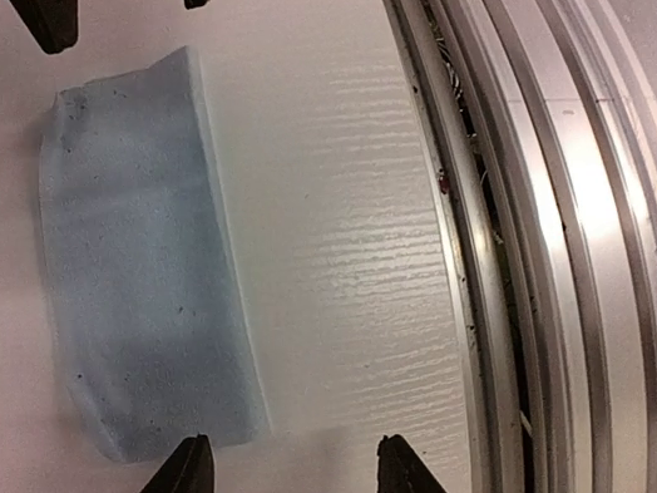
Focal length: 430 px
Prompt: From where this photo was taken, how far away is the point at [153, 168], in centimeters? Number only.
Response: 14.2

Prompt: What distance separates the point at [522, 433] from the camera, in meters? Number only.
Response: 0.136

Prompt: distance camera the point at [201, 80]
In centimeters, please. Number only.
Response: 15.0

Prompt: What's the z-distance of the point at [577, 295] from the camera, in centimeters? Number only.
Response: 13.5

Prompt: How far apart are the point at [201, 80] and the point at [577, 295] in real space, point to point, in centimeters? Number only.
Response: 16.0

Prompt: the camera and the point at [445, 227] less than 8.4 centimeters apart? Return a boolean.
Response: False

